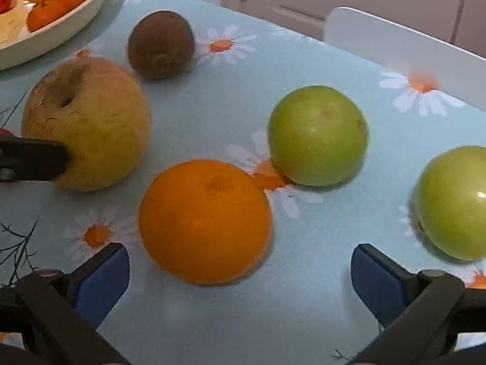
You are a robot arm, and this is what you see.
To end up at the brown fuzzy kiwi, does the large round orange at (203, 213) have to move farther from the camera or closer to it? -> farther
Is the large round orange at (203, 213) less than 38 mm wide? Answer yes or no. -> no
Using the brown fuzzy kiwi as the origin, is the large round orange at (203, 213) up or down along the image's vertical axis? -> down
